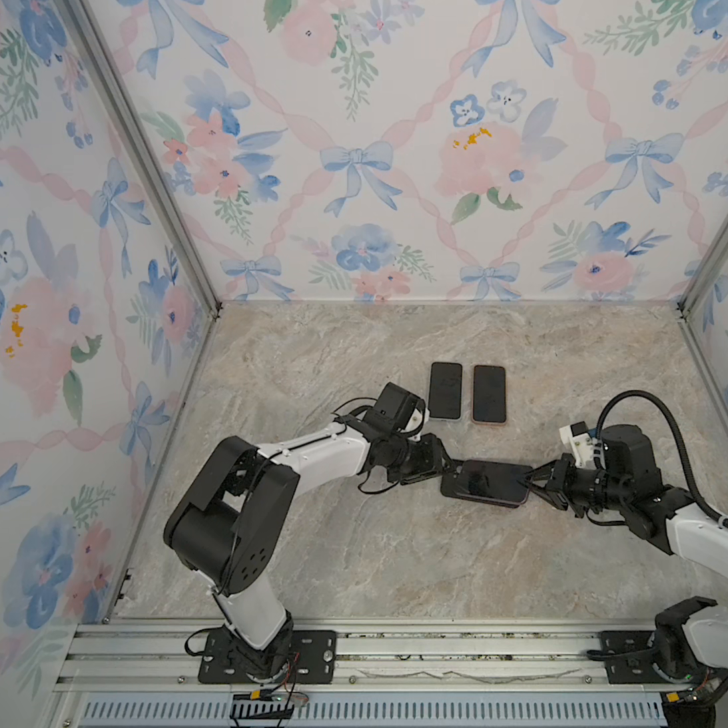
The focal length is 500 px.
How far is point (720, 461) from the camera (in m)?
0.975
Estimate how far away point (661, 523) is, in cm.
62.7
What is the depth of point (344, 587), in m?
0.827
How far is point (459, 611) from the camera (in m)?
0.802
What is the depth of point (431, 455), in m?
0.823
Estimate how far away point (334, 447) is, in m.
0.606
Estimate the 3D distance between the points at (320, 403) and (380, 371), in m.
0.150
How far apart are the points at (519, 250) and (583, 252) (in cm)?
14.9
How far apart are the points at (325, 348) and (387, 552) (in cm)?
48.8
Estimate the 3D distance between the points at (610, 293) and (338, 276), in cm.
68.4
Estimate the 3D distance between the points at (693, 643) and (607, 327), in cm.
72.1
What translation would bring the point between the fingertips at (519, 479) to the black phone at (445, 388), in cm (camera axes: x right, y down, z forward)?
-11.7, -14.1, 22.3
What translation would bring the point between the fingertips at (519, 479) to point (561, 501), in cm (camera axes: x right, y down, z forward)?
4.9, 1.4, -7.9
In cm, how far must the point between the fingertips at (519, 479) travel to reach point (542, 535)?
12.2
